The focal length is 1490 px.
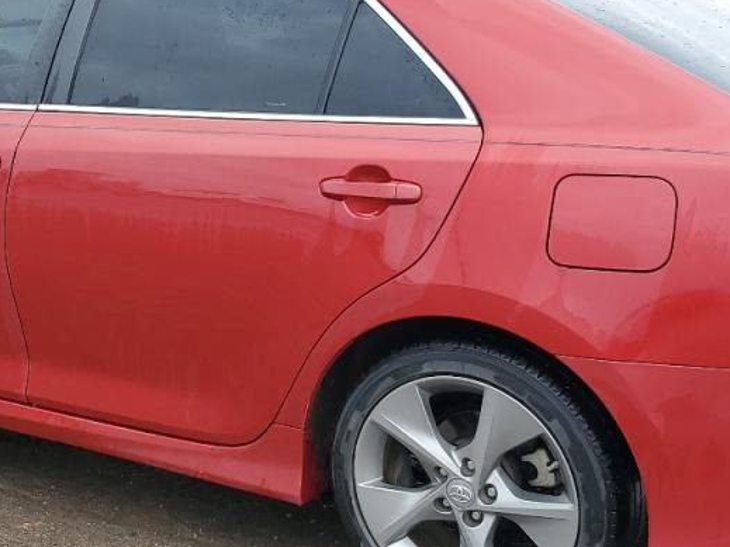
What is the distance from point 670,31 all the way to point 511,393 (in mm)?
898

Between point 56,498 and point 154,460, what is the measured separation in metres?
0.53

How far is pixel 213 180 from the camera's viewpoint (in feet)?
11.5

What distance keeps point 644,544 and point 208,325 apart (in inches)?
45.1

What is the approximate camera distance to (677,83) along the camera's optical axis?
3.13m

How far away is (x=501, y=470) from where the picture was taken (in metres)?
3.30

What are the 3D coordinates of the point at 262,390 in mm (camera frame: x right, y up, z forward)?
(-247, -281, 3550)

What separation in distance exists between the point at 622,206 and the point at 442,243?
1.32ft

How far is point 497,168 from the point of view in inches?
125

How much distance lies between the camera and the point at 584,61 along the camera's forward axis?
321 centimetres

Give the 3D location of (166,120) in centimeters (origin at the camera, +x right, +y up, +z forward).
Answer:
(-49, 38, 365)

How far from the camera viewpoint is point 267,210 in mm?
3432

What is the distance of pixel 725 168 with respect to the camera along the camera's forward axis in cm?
297

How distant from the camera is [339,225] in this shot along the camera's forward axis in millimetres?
3345

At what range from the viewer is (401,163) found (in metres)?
3.29
